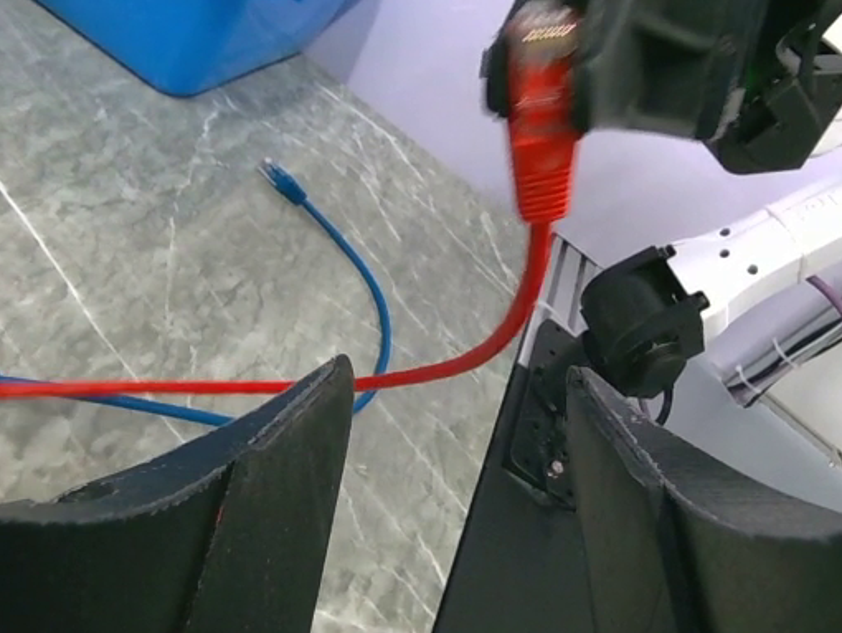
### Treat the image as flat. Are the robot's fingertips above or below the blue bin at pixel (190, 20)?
The robot's fingertips appear below the blue bin at pixel (190, 20) in the image.

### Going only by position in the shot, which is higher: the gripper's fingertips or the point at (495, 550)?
In the shot, the gripper's fingertips appear higher than the point at (495, 550).

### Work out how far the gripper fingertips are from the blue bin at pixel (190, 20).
It's 426mm.

